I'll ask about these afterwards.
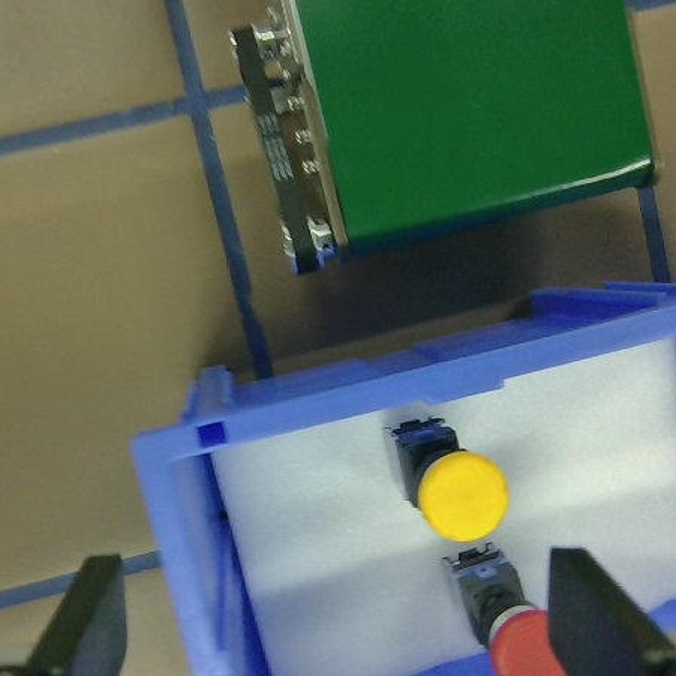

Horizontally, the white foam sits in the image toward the right.
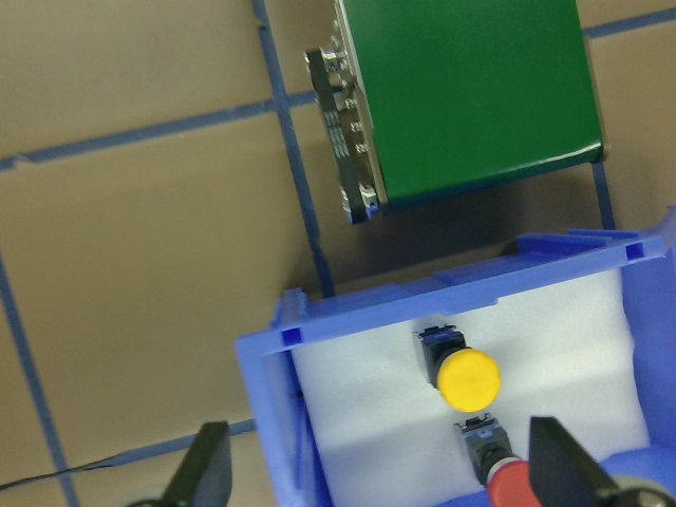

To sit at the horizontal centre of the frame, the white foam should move left.
